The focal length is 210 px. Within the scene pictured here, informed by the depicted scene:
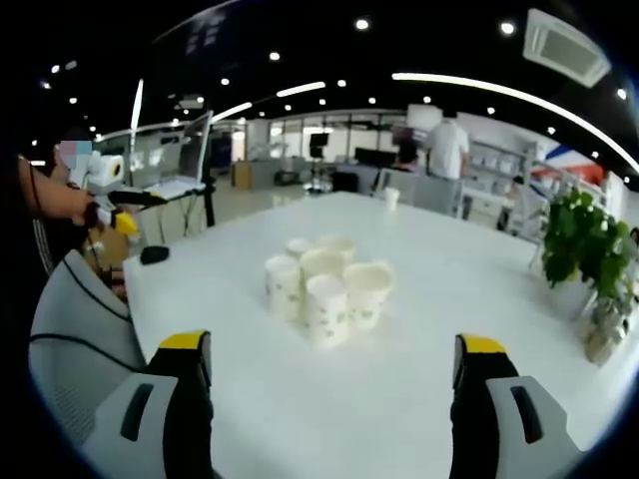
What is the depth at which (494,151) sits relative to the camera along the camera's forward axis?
10.867ft

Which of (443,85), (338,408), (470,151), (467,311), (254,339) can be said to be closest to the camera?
(338,408)

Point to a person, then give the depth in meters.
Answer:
(447,150), 1.915 meters

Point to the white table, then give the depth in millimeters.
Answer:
(419, 400), 185 millimeters

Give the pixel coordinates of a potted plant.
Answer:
(585, 254)

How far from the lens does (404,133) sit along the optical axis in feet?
8.576

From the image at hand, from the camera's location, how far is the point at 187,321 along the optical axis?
0.272 metres

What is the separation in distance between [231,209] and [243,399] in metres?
4.010

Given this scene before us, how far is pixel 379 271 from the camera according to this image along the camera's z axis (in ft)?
1.022

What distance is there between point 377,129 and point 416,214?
5.214 m

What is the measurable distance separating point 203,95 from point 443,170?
5.325 metres

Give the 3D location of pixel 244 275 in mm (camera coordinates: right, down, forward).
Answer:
(-179, 69, 415)

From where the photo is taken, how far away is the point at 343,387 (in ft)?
0.689

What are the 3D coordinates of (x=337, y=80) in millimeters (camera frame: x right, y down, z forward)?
(177, -3486, 3545)

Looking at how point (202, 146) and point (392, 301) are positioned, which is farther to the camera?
point (202, 146)

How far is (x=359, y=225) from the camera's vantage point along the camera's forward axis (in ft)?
2.467

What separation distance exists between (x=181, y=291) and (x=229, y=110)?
6555mm

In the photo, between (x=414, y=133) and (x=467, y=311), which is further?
(x=414, y=133)

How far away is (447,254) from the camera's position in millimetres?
559

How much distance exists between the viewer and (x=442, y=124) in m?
1.897
